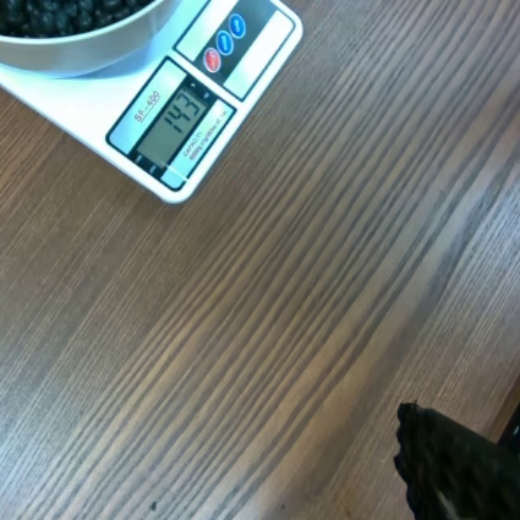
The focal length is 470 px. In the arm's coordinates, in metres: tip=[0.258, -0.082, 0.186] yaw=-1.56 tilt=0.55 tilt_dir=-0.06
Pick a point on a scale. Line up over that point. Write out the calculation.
Scale: pixel (155, 110)
Where the gripper would land: (174, 346)
Offset right in the picture ≈ -0.014 m
Offset up in the picture ≈ 0.143 m
Picture right, in the arm's axes = (cos(yaw), sin(yaw)) = (cos(-1.56), sin(-1.56)) = (0.011, -1.000)
Picture up, in the arm's axes = (-sin(yaw), cos(yaw)) = (1.000, 0.011)
Move = offset right × picture right + offset up × picture up = -0.014 × (0.011, -1.000) + 0.143 × (1.000, 0.011) = (0.143, 0.016) m
Goal = tip + move = (0.258, -0.082) + (0.143, 0.016) = (0.401, -0.066) m
Length of the move = √(0.143² + 0.016²) = 0.144 m
Lined up before the move (within 0.02 m)? 0.144 ≥ 0.02, so no
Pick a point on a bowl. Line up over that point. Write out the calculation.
Bowl: pixel (62, 57)
Where the gripper would land: (174, 346)
Offset right in the picture ≈ -0.054 m
Offset up in the picture ≈ 0.140 m
Picture right, in the arm's axes = (cos(yaw), sin(yaw)) = (cos(-1.56), sin(-1.56)) = (0.011, -1.000)
Picture up, in the arm's axes = (-sin(yaw), cos(yaw)) = (1.000, 0.011)
Move = offset right × picture right + offset up × picture up = -0.054 × (0.011, -1.000) + 0.140 × (1.000, 0.011) = (0.139, 0.056) m
Goal = tip + move = (0.258, -0.082) + (0.139, 0.056) = (0.397, -0.026) m
Length of the move = √(0.139² + 0.056²) = 0.150 m
Lined up before the move (within 0.02 m)? 0.150 ≥ 0.02, so no
